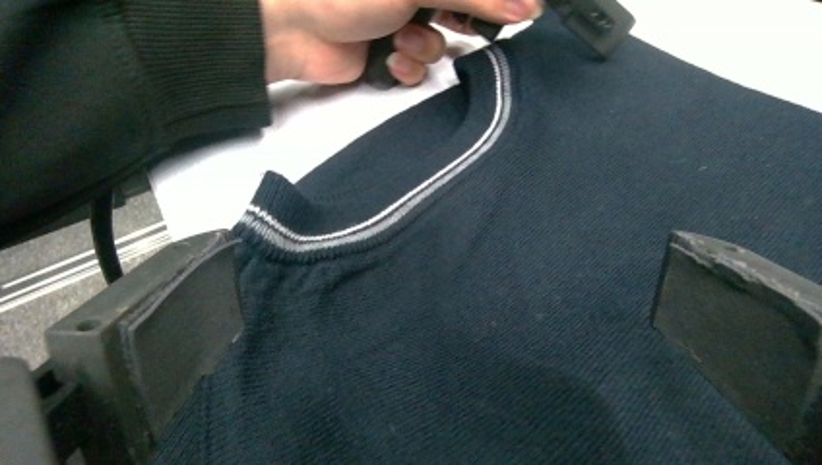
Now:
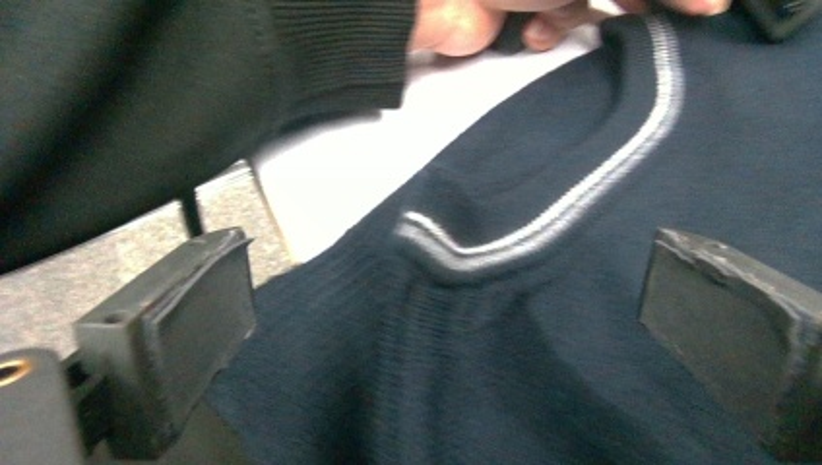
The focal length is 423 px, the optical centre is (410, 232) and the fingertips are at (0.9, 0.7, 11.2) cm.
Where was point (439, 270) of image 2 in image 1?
[272, 250]
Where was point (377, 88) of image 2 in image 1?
[244, 107]
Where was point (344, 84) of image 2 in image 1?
[214, 105]
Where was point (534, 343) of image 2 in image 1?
[355, 309]
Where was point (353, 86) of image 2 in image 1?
[223, 106]
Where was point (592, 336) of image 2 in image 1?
[405, 302]
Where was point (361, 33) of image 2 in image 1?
[222, 65]
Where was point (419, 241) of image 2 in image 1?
[255, 226]
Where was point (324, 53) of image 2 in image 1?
[190, 78]
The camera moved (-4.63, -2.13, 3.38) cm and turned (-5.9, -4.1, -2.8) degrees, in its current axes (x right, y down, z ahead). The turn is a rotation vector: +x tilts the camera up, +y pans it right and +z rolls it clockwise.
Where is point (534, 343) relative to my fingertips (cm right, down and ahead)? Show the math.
Same point in image 1: (355, 309)
Lens distortion: small
With the camera's turn undone = (355, 309) rotated by (5.9, 4.1, 2.8) degrees = (384, 262)
Shift in x = 384 - 534 = -150 px
Pixels from centre = 384 - 410 = -26 px
Depth = (focal length * move right - pixels from centre * move ahead) / shift = (423 * (-4.63) - (-26) * 3.38) / (-150) = (-1958.49 - (-87.88)) / (-150) = -1870.61 / (-150) = 12.5 cm
Right of the camera = (x - centre x) * depth / focal length = (534 - 410) * 12.5 / 423 = 3.7 cm
Down from the camera = (y - centre y) * depth / focal length = (343 - 232) * 12.5 / 423 = 3.3 cm
Offset = (right, down, depth) - fingertips = (3.7, 3.3, 12.5) - (0.9, 0.7, 11.2) = (2.8, 2.6, 1.3) cm
Between the fingers? no
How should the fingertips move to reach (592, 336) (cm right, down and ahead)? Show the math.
Same point in image 1: (405, 302)
Lens distortion: small
With the camera's turn undone = (405, 302) rotated by (5.9, 4.1, 2.8) degrees = (433, 258)
Shift in x = 433 - 592 = -159 px
Pixels from centre = 433 - 410 = 23 px
Depth = (focal length * move right - pixels from centre * move ahead) / shift = (423 * (-4.63) - 23 * 3.38) / (-159) = (-1958.49 - 77.74) / (-159) = -2036.23 / (-159) = 12.8 cm
Right of the camera = (x - centre x) * depth / focal length = (592 - 410) * 12.8 / 423 = 5.5 cm
Down from the camera = (y - centre y) * depth / focal length = (336 - 232) * 12.8 / 423 = 3.1 cm
Offset = (right, down, depth) - fingertips = (5.5, 3.1, 12.8) - (0.9, 0.7, 11.2) = (4.6, 2.4, 1.6) cm
Between the fingers? no
